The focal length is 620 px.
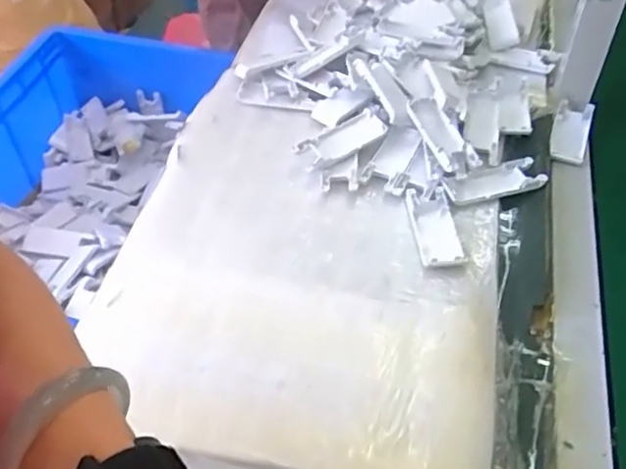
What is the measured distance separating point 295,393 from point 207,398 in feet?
0.226

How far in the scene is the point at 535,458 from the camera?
1.528 ft

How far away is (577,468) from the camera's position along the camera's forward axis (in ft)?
1.518

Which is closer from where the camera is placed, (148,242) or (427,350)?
(427,350)

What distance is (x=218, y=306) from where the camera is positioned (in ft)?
1.791

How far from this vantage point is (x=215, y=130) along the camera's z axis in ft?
2.360

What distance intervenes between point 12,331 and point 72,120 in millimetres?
822

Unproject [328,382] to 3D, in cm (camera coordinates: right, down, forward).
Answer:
(1.3, 11.8, 49.7)

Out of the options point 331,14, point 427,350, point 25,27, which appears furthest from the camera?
point 25,27

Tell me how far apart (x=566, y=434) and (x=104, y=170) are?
31.62 inches

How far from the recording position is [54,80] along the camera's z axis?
104.2 centimetres

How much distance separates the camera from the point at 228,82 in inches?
31.03

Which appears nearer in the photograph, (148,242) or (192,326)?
(192,326)

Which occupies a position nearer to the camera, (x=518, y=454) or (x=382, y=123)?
(x=518, y=454)

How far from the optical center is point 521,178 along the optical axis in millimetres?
662

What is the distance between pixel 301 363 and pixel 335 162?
245 millimetres

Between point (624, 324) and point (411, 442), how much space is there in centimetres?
24.7

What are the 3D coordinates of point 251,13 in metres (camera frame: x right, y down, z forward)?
(-0.116, -0.414, 1.164)

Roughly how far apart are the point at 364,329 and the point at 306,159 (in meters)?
0.227

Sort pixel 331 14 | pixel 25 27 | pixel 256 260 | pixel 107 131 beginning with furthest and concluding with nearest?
pixel 25 27
pixel 107 131
pixel 331 14
pixel 256 260

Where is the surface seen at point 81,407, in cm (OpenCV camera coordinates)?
(-10.9, 8.1, 29.2)

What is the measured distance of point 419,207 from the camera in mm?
635

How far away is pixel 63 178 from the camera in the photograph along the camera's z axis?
1013 millimetres
